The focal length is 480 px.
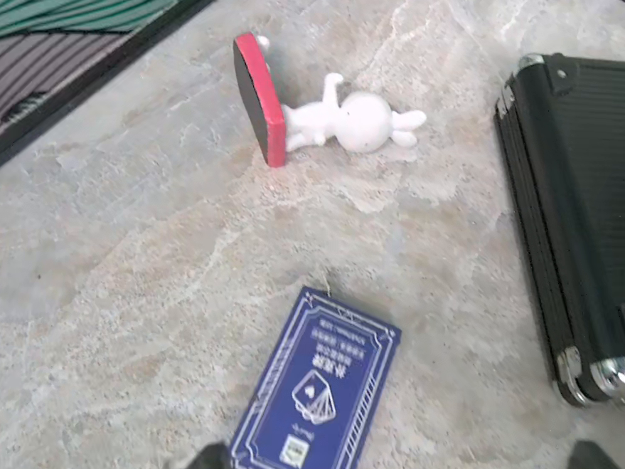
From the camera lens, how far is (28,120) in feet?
1.216

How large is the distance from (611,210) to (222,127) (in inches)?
9.97

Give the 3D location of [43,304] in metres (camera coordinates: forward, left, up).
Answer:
(0.292, 0.140, -0.033)

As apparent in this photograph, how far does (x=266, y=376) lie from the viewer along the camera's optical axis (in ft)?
0.857

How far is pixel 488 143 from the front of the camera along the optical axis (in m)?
0.332

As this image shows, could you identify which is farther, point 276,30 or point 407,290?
point 276,30

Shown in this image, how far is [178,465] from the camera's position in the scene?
259mm

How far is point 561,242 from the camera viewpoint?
9.76 inches

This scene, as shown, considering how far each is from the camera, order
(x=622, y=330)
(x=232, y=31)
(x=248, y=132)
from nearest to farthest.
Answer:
(x=622, y=330) → (x=248, y=132) → (x=232, y=31)

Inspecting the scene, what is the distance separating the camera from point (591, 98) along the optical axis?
0.282 meters

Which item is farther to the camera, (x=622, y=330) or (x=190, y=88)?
(x=190, y=88)

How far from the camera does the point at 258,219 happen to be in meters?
0.310

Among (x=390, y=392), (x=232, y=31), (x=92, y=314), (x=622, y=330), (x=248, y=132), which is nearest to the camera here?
(x=622, y=330)

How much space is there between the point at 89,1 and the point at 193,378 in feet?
0.877

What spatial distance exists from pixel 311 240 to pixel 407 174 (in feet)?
0.259

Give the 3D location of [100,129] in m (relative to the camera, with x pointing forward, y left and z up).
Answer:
(0.339, 0.134, 0.066)

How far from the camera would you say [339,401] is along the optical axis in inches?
9.93

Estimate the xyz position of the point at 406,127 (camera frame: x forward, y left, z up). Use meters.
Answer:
(0.310, -0.064, 0.067)

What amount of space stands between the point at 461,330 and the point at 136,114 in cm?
25.1

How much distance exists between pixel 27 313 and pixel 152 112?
13.5cm

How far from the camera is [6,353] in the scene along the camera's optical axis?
28.3 cm

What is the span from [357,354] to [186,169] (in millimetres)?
158

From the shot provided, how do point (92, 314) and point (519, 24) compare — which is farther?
point (519, 24)
